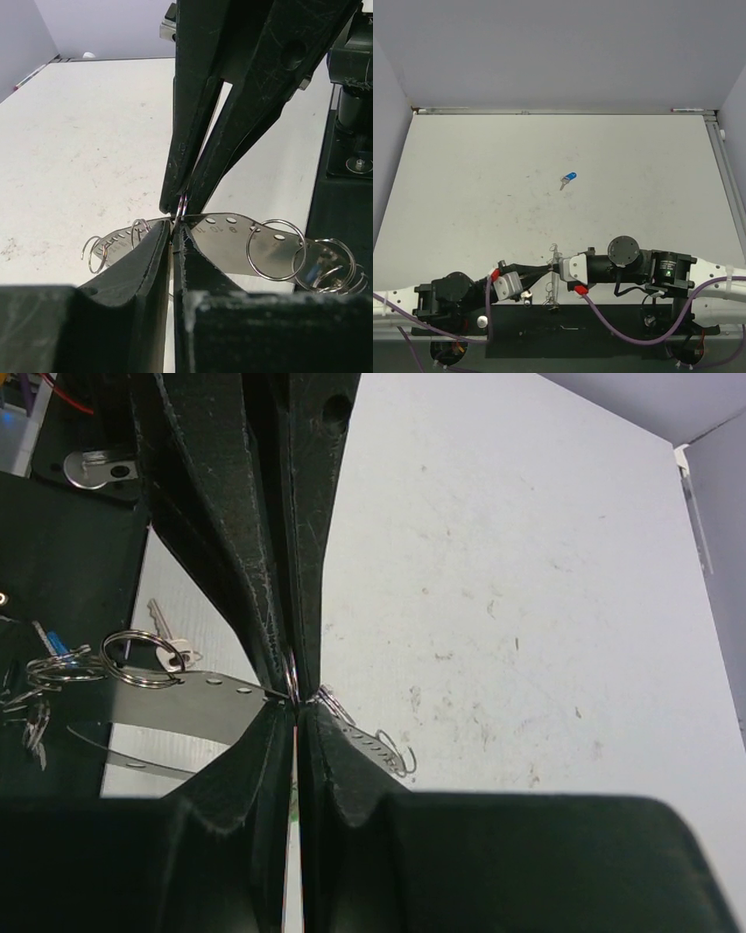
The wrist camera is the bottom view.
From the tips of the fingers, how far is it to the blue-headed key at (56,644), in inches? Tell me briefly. approx 8.5 inches
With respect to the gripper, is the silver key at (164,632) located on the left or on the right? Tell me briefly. The silver key at (164,632)? left.
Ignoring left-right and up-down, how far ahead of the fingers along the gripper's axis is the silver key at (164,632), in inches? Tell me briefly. Roughly 5.8 inches ahead of the tips.
